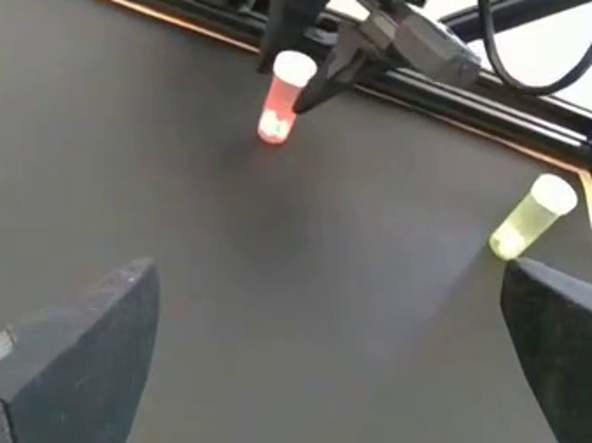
Between the pale green bottle located at [531, 216] and the pink bottle located at [272, 118], which would min() with key set to pixel x return, the pink bottle located at [272, 118] or the pale green bottle located at [531, 216]?
[A] the pale green bottle [B] the pink bottle
=> B
From the viewpoint of someone looking back toward the camera, is the pale green bottle located at [531, 216] left of the pink bottle located at [272, 118]?
[A] no [B] yes
=> B
Once the picture is rotated 180 degrees, which would have the smaller top-origin y pixel value, the pink bottle located at [272, 118] or the pale green bottle located at [531, 216]?
[A] the pink bottle [B] the pale green bottle
=> B
